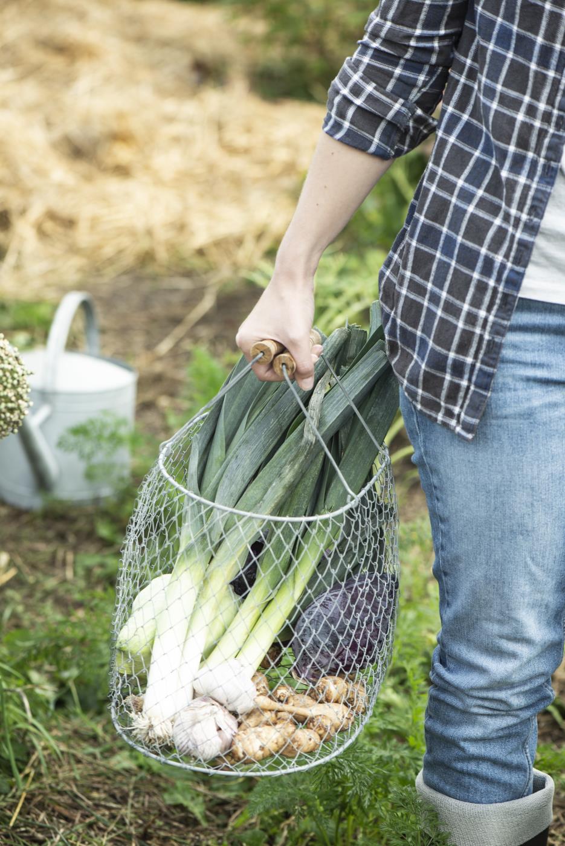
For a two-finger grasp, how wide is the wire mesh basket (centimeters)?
about 30 cm
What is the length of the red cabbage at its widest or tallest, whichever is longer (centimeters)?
about 15 cm
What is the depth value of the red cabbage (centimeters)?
about 152 cm
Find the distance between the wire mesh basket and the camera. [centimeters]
about 156 cm
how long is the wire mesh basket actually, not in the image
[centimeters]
about 46 cm
